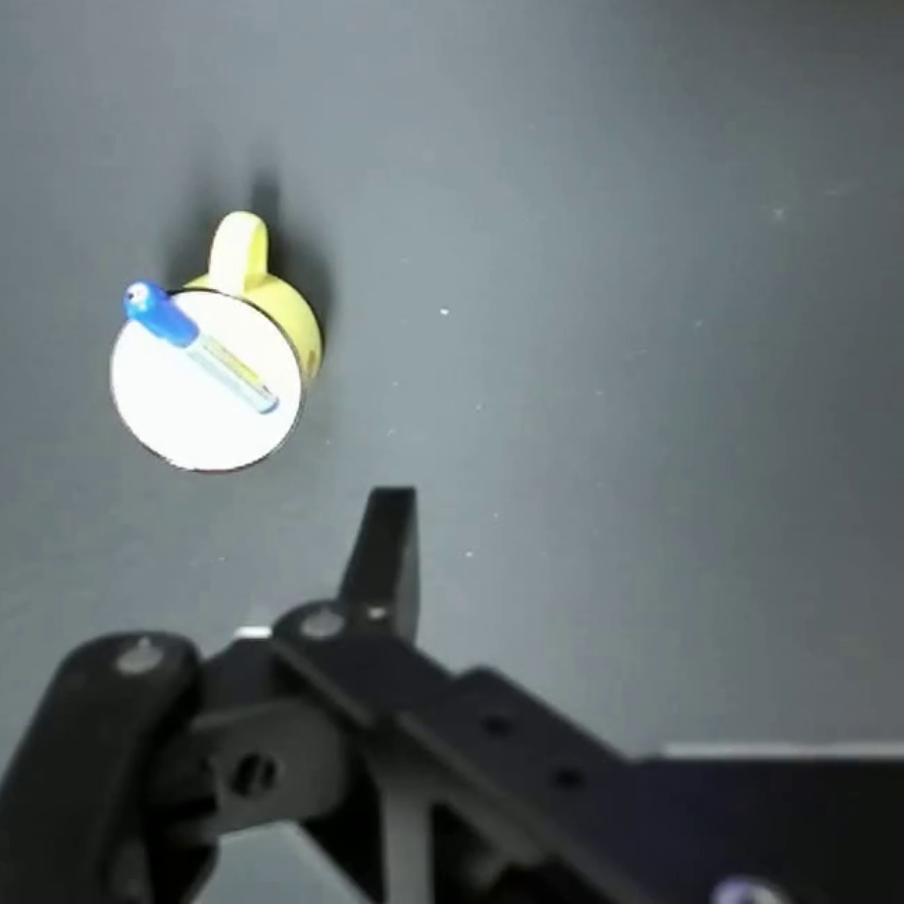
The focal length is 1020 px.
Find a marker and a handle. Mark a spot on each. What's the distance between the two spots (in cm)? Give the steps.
Marker: pixel (150, 308), depth ~ 47.2 cm
Handle: pixel (238, 249), depth ~ 50.8 cm
Difference across the image ~ 4.5 cm
Depth difference = 50.8 - 47.2 = 3.6 cm
Distance = sqrt(difference across the image**2 + depth difference**2) = sqrt(4.5**2 + 3.6**2) = 5.8 cm
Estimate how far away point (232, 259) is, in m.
0.51
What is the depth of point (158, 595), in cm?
64.1
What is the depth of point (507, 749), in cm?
8.7
